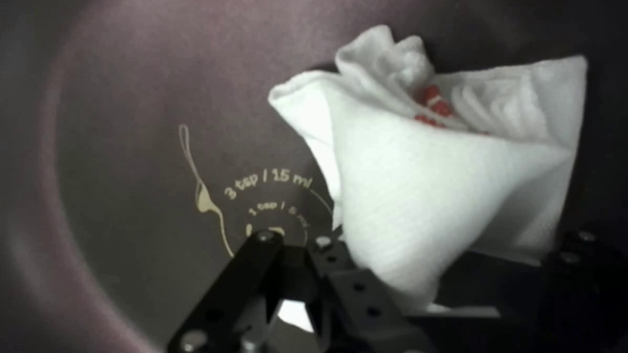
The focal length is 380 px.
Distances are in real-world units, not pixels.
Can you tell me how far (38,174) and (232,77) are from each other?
117mm

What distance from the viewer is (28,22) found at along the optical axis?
0.513 ft

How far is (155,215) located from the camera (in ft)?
0.62

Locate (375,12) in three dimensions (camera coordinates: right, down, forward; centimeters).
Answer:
(2.2, -5.8, 13.6)

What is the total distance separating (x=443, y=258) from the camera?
0.11 m

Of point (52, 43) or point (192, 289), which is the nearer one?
point (52, 43)

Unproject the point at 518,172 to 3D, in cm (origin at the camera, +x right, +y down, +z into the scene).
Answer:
(5.8, -0.1, 11.1)

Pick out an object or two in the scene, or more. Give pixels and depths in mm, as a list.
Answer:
- cloth [421, 183]: 112 mm

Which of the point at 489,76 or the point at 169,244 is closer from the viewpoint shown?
the point at 489,76

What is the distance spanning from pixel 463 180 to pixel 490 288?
0.04 m

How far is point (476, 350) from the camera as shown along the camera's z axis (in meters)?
0.09

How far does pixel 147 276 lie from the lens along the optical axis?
8.11 inches

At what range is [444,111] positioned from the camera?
0.432 feet

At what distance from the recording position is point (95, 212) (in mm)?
196

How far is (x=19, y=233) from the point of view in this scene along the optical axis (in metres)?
0.20

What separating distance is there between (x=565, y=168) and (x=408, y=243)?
0.06 metres

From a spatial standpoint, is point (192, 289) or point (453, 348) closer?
point (453, 348)

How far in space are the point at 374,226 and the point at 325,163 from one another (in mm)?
45
